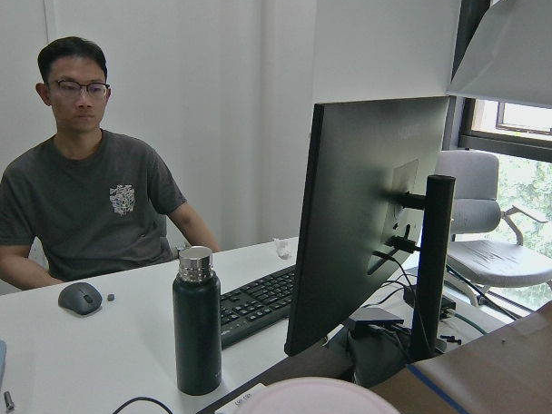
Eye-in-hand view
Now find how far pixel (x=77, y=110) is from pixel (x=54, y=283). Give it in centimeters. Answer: I'd say 48.1 cm.
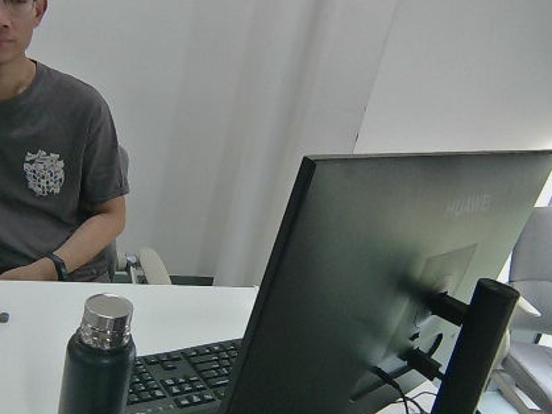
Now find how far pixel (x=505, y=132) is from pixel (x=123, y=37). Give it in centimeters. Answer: I'd say 135.2 cm.
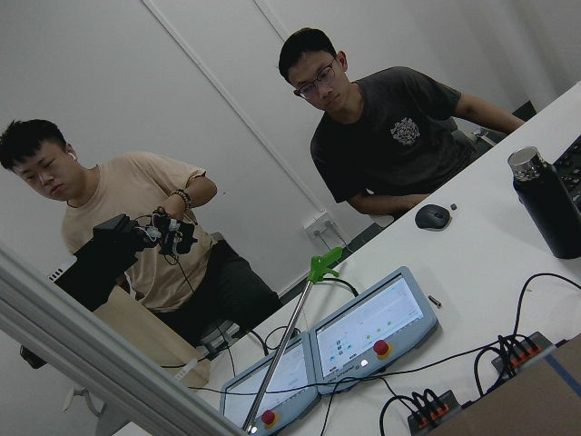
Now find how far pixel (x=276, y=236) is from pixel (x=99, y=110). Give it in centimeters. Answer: I'd say 117.7 cm.
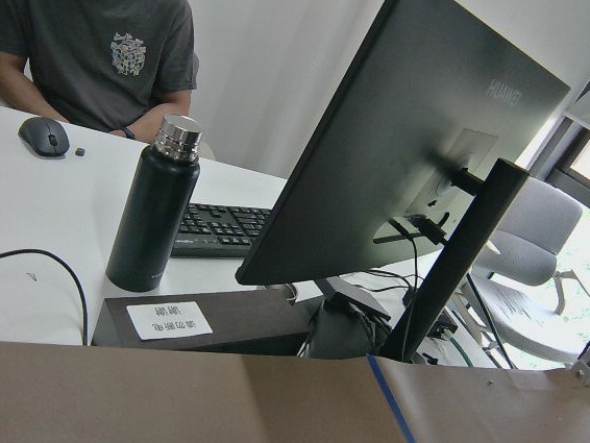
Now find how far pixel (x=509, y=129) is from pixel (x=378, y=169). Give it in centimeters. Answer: I'd say 26.6 cm.
